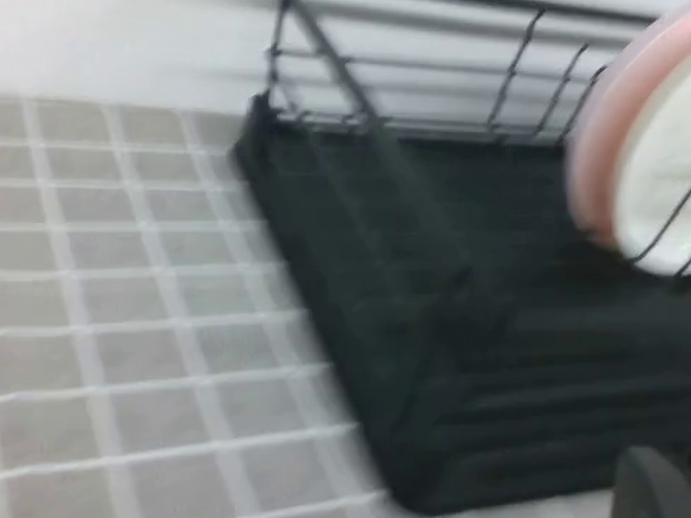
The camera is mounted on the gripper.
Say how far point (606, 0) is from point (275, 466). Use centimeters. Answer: 44.0cm.
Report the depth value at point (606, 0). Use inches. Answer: 25.1in.
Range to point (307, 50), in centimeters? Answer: 59.6cm.
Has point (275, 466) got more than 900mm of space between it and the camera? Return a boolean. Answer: False
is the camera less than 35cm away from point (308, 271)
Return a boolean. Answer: False
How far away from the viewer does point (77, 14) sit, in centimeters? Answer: 53.5cm.
